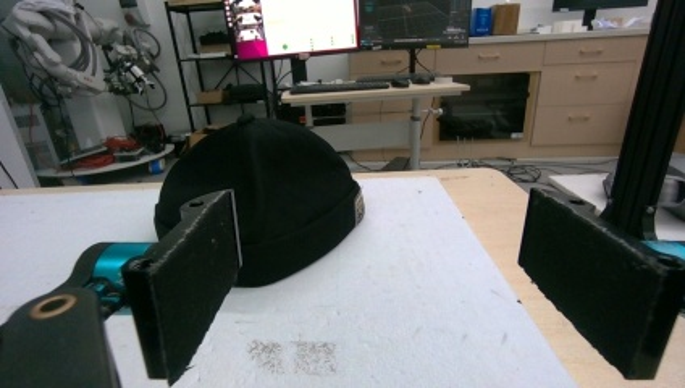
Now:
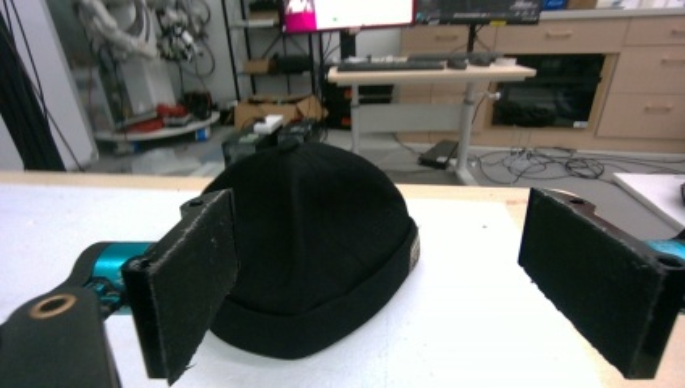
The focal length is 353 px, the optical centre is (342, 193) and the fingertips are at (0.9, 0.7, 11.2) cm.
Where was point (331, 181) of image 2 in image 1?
[284, 145]
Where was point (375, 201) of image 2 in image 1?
[322, 166]
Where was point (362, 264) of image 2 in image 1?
[313, 209]
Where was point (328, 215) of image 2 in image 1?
[283, 173]
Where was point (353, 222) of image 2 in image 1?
[304, 180]
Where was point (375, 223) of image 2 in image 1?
[323, 181]
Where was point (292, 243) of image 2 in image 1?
[253, 190]
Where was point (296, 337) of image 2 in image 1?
[260, 264]
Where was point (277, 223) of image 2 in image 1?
[239, 179]
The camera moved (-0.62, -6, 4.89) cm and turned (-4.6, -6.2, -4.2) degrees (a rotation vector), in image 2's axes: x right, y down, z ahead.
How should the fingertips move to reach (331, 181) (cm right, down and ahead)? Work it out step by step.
Match in image 1: (284, 145)
Lens distortion: small
Corrected for the turn = (284, 145) rotated by (4.6, 6.2, 4.2) degrees = (327, 114)
Disparity in y = 114 - 181 = -67 px
Pixels from centre = 114 - 193 = -79 px
Depth = (focal length * move down - pixels from centre * move ahead) / disparity = (353 * (-6) - (-79) * 4.89) / (-67) = (-2118 - (-386.31)) / (-67) = -1731.69 / (-67) = 25.8 cm
Right of the camera = (x - centre x) * depth / focal length = (331 - 342) * 25.8 / 353 = -0.8 cm
Down from the camera = (y - centre y) * depth / focal length = (181 - 193) * 25.8 / 353 = -0.9 cm
From the fingertips = (right, down, depth) - fingertips = (-0.8, -0.9, 25.8) - (0.9, 0.7, 11.2) = (-1.7, -1.6, 14.6) cm
Between the fingers? no
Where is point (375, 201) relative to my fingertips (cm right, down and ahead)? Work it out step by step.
Match in image 1: (322, 166)
Lens distortion: small
Corrected for the turn = (322, 166) rotated by (4.6, 6.2, 4.2) degrees = (363, 137)
Disparity in y = 137 - 201 = -64 px
Pixels from centre = 137 - 193 = -56 px
Depth = (focal length * move down - pixels from centre * move ahead) / disparity = (353 * (-6) - (-56) * 4.89) / (-64) = (-2118 - (-273.84)) / (-64) = -1844.16 / (-64) = 28.8 cm
Right of the camera = (x - centre x) * depth / focal length = (375 - 342) * 28.8 / 353 = 2.7 cm
Down from the camera = (y - centre y) * depth / focal length = (201 - 193) * 28.8 / 353 = 0.7 cm
From the fingertips = (right, down, depth) - fingertips = (2.7, 0.7, 28.8) - (0.9, 0.7, 11.2) = (1.8, 0.0, 17.6) cm
Between the fingers? no
